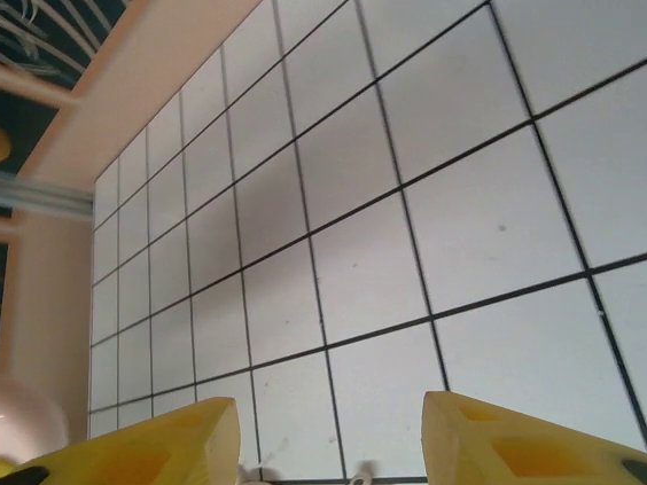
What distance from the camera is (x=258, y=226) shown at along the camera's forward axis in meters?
0.46

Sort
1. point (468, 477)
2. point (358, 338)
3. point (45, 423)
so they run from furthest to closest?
point (358, 338) > point (45, 423) > point (468, 477)

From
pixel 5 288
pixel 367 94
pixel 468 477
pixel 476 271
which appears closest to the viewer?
pixel 468 477

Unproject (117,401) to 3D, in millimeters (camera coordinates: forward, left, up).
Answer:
(614, 285, -220)

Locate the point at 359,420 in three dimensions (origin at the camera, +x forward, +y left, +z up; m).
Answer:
(0.333, -0.027, -0.132)

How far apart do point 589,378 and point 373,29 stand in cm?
31.3

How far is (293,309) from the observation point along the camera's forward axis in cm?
40.3

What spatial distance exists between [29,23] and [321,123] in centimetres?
36.8

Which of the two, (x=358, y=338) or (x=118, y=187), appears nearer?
(x=358, y=338)

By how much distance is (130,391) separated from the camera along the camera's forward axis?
1.952 feet

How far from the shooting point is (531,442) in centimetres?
6.9

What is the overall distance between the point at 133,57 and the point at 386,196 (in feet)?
1.35

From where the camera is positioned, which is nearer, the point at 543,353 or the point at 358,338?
the point at 543,353

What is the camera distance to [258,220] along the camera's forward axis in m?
0.46

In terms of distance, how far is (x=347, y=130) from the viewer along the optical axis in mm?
393

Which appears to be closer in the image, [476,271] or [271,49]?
[476,271]

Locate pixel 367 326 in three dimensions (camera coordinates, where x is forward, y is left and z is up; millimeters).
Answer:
(343, -33, -64)

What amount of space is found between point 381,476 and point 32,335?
26.07 inches

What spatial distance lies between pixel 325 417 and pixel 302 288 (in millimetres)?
110

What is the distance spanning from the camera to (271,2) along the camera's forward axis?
505 mm

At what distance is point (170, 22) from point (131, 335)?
0.40m

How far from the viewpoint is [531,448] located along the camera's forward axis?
2.70 inches

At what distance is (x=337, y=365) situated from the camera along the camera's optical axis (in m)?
0.36
